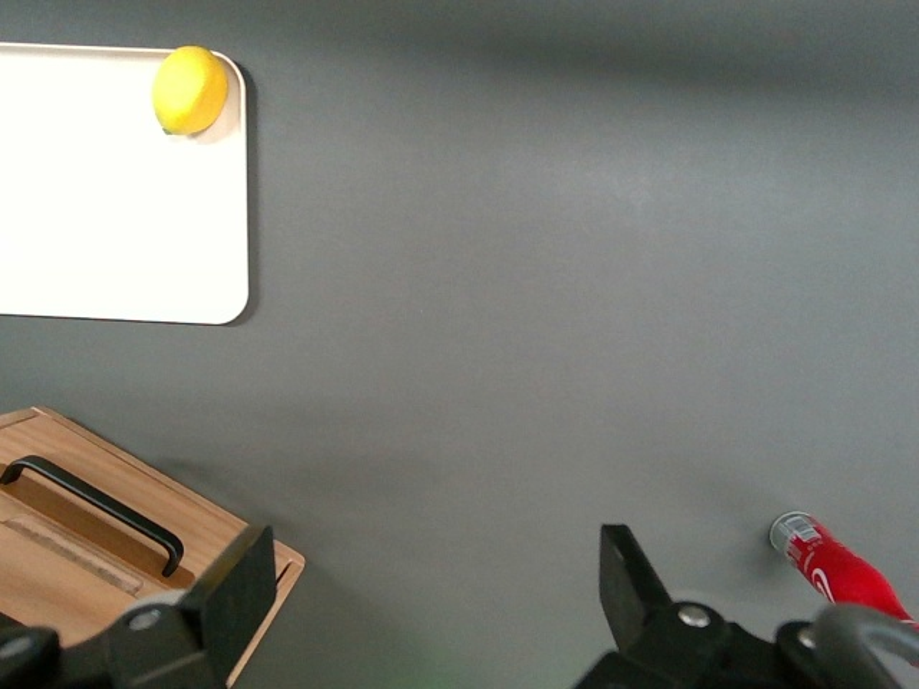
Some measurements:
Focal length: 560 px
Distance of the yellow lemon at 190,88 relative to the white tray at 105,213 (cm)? 16.3 cm
